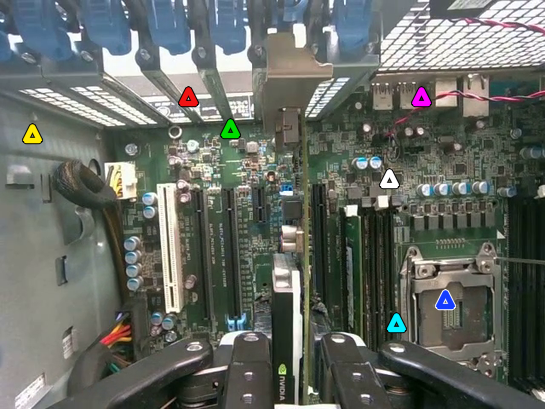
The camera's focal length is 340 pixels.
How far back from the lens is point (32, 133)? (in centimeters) 15.3 cm
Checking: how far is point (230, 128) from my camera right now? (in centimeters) 23.1 cm
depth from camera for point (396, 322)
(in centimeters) 24.0 cm
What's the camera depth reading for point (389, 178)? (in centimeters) 23.6 cm
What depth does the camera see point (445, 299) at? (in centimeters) 24.1 cm
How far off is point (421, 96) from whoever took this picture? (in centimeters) 22.2 cm
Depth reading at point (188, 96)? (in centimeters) 16.3 cm
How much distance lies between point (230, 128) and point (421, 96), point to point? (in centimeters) 13.0 cm
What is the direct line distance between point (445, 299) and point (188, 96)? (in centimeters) 22.0 cm
